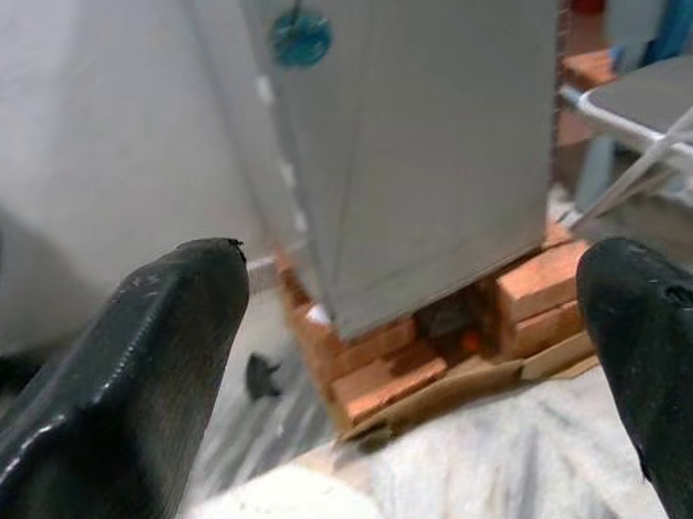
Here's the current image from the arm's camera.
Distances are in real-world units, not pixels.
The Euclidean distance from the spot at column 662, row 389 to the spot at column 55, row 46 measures 106.9 centimeters.
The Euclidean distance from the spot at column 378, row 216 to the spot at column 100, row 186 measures 60.7 centimeters.
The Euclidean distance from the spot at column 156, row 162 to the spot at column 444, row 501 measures 81.6 centimeters.
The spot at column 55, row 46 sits 91.8 centimeters from the camera.
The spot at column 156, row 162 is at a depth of 108.0 centimeters.
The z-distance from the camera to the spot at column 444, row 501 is 85.9 centimeters.
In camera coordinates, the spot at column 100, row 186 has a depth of 106.7 centimeters.
